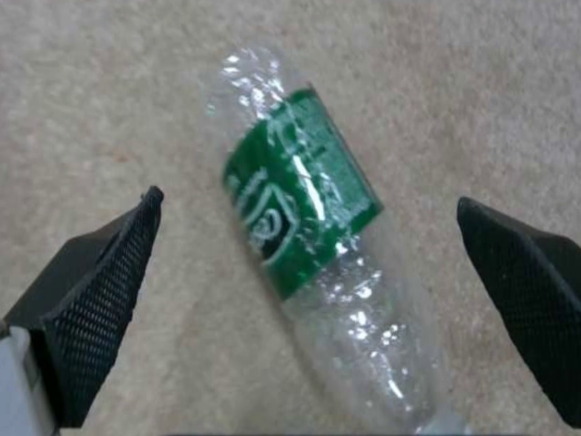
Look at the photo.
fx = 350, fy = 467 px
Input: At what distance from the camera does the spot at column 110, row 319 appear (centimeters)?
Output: 8.8
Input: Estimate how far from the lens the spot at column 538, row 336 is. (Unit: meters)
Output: 0.088
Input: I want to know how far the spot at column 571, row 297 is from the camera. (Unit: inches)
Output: 3.1
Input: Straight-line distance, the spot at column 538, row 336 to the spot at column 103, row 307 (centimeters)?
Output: 10.8
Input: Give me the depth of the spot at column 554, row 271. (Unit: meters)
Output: 0.084
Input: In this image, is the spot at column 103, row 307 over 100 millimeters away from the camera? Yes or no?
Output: No
